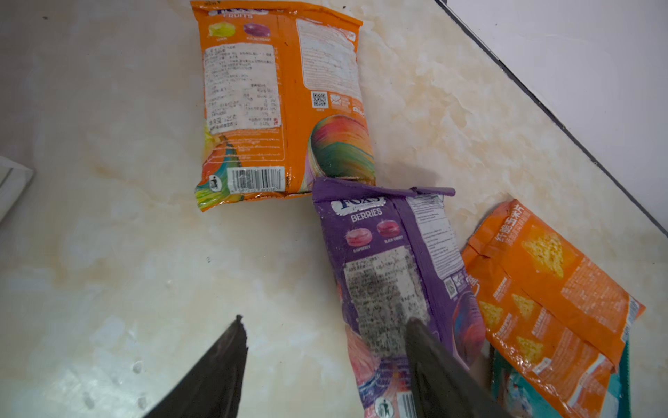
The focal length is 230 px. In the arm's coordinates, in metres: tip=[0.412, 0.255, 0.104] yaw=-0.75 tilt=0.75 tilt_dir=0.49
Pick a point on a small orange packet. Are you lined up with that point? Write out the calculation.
Small orange packet: pixel (550, 270)
Spot straight below the gripper: (288, 298)
Gap right in the picture ≈ 0.239 m
Gap up in the picture ≈ 0.015 m
Picture right, in the arm's axes = (cos(yaw), sin(yaw)) = (cos(-0.75), sin(-0.75)) = (0.732, -0.682)
Picture up, in the arm's axes = (-sin(yaw), cos(yaw)) = (0.682, 0.732)
Move = gap right * picture right + gap up * picture up = 0.239 * (0.732, -0.682) + 0.015 * (0.682, 0.732) = (0.185, -0.152) m
Goal = tip + move = (0.412, 0.255) + (0.185, -0.152) = (0.597, 0.103) m
Distance to move = sqrt(0.185^2 + (-0.152)^2) = 0.239 m
Lined up (within 0.02 m)? 0.239 >= 0.02, so no
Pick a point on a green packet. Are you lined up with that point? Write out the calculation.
Green packet: pixel (513, 392)
Spot straight below the gripper: (288, 298)
Gap right in the picture ≈ 0.192 m
Gap up in the picture ≈ -0.078 m
Picture right, in the arm's axes = (cos(yaw), sin(yaw)) = (cos(-0.75), sin(-0.75)) = (0.732, -0.682)
Picture up, in the arm's axes = (-sin(yaw), cos(yaw)) = (0.682, 0.732)
Move = gap right * picture right + gap up * picture up = 0.192 * (0.732, -0.682) + (-0.078) * (0.682, 0.732) = (0.087, -0.188) m
Goal = tip + move = (0.412, 0.255) + (0.087, -0.188) = (0.499, 0.067) m
Distance to move = sqrt(0.087^2 + (-0.188)^2) = 0.207 m
Lined up (within 0.02 m)? 0.207 >= 0.02, so no
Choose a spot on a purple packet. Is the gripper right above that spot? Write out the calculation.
Purple packet: pixel (397, 264)
Spot straight below the gripper: (288, 298)
Gap right in the picture ≈ 0.065 m
Gap up in the picture ≈ 0.022 m
Picture right, in the arm's axes = (cos(yaw), sin(yaw)) = (cos(-0.75), sin(-0.75)) = (0.732, -0.682)
Picture up, in the arm's axes = (-sin(yaw), cos(yaw)) = (0.682, 0.732)
Move = gap right * picture right + gap up * picture up = 0.065 * (0.732, -0.682) + 0.022 * (0.682, 0.732) = (0.063, -0.028) m
Goal = tip + move = (0.412, 0.255) + (0.063, -0.028) = (0.475, 0.227) m
Distance to move = sqrt(0.063^2 + (-0.028)^2) = 0.069 m
Lined up (within 0.02 m)? 0.069 >= 0.02, so no
